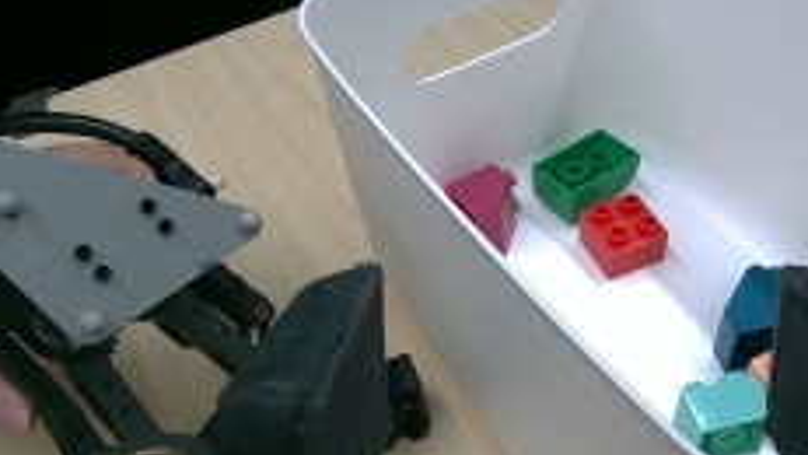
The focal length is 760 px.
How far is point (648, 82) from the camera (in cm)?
38.6
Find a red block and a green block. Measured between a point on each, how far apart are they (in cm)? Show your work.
Red block: pixel (620, 239), depth ≈ 35.5 cm
Green block: pixel (578, 166), depth ≈ 39.0 cm
Offset across the image ≈ 4.2 cm
Depth offset = 39.0 - 35.5 = 3.5 cm
Distance = sqrt(offset across the image^2 + depth offset^2) = sqrt(4.2^2 + 3.5^2) = 5.5 cm
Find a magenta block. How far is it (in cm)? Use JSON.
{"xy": [487, 201], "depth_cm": 36.6}
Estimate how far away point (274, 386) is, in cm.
6.6
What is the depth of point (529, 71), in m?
0.375
